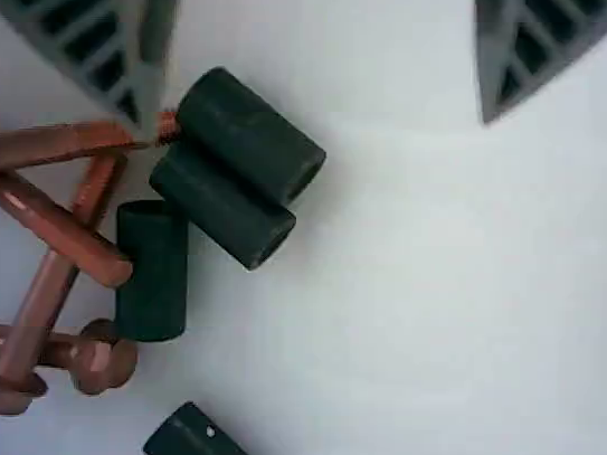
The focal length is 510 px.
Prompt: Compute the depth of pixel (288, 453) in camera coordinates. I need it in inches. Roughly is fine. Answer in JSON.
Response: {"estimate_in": 8}

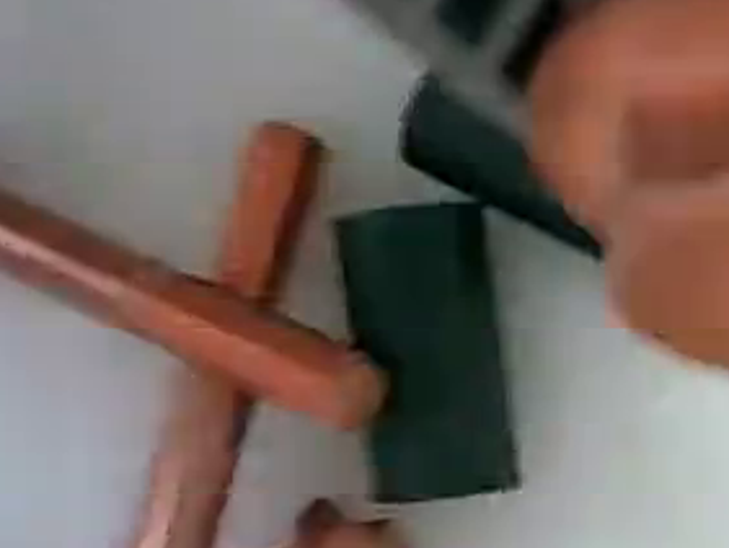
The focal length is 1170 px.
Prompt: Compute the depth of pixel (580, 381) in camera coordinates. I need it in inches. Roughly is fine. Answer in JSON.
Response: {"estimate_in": 12}

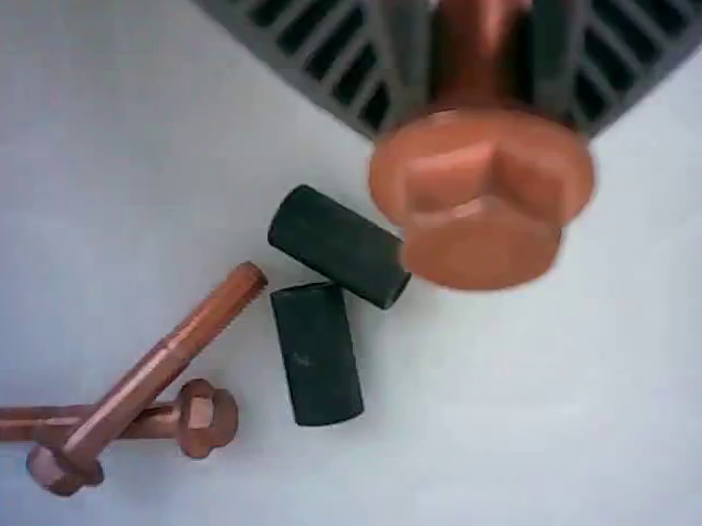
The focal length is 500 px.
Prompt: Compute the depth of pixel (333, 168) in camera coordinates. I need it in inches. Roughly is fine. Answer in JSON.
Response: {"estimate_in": 10}

